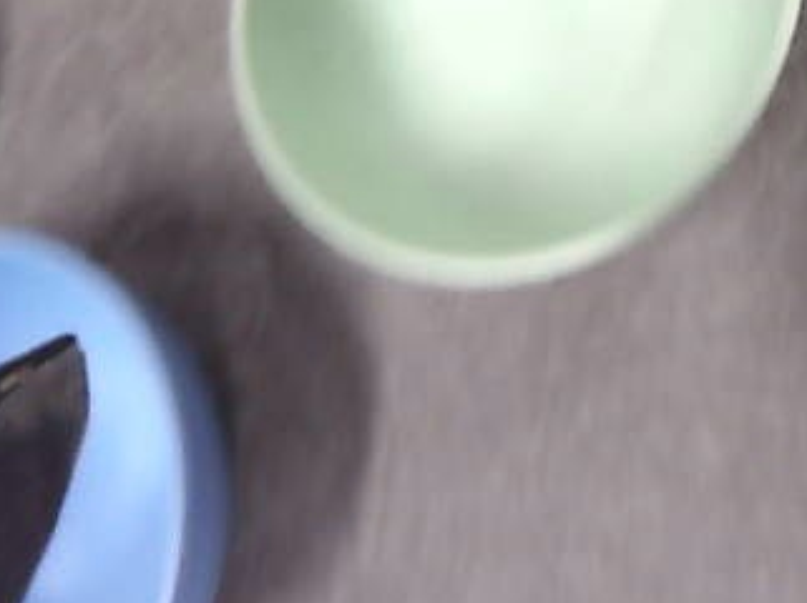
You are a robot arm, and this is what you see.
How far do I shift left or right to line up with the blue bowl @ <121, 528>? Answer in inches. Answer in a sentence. The lateral move that lines the hand up with the blue bowl @ <121, 528> is 3.9 in left.
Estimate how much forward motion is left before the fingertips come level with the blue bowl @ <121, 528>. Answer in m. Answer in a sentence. The along-axis distance from the fingertips to the blue bowl @ <121, 528> works out to 0.138 m.
